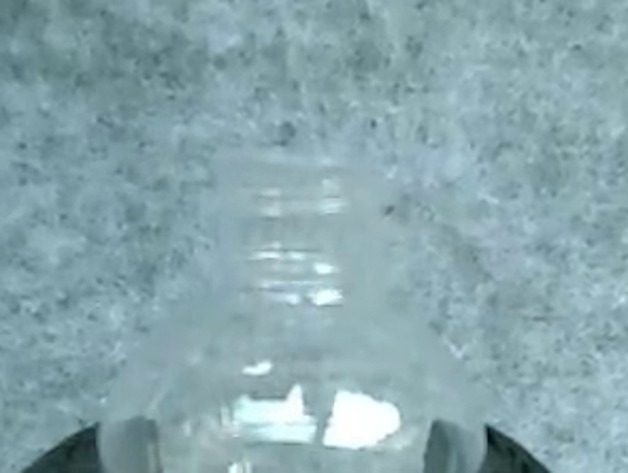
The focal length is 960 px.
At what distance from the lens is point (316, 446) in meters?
0.14

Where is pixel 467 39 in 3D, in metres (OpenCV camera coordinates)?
(0.024, -0.030, 0.149)

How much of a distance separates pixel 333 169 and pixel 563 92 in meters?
0.04

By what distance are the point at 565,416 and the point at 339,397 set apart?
0.139 ft

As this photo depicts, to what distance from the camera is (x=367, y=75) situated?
14.7 cm

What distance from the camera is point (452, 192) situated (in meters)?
0.15

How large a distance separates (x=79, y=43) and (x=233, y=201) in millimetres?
32

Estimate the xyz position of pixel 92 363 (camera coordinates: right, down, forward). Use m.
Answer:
(-0.034, 0.020, 0.147)

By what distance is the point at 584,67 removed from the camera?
0.496 feet

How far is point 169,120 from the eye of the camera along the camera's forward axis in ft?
0.47

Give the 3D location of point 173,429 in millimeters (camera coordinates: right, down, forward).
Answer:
(-20, 28, 138)

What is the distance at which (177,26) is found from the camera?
0.469ft

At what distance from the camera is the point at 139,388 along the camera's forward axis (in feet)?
0.47

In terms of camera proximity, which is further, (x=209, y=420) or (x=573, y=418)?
(x=573, y=418)

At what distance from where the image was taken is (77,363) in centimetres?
14.7

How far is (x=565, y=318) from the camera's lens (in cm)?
15.6

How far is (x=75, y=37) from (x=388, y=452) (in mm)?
76

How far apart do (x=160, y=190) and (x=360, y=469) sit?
0.05 metres

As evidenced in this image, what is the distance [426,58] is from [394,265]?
0.03 m
